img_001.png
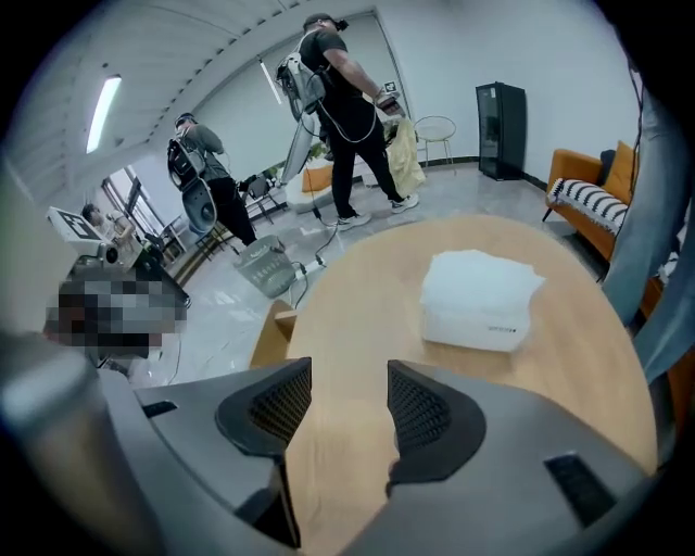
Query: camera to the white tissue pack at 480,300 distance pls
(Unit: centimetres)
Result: 10.8
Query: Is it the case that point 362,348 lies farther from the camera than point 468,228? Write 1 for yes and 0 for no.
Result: 0
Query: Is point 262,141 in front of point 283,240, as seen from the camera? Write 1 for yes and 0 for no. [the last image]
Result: 0
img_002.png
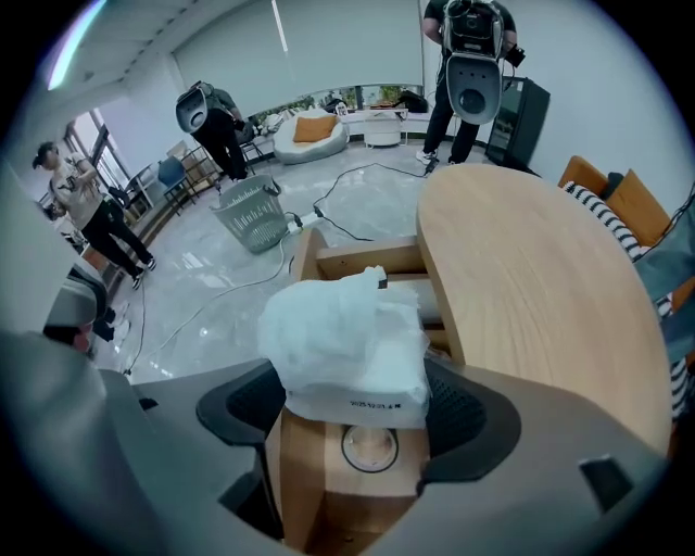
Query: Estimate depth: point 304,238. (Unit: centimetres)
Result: 19.2
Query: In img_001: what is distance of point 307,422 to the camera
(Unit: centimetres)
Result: 14.4
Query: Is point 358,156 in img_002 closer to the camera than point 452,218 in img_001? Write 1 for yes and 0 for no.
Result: 0
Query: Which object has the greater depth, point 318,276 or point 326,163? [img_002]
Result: point 326,163
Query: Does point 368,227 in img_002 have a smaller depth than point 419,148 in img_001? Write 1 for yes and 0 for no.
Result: 1
